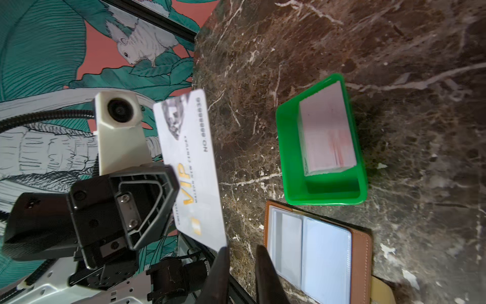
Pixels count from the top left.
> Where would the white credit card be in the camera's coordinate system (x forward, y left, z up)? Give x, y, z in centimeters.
(10.6, 3.7, 2.6)
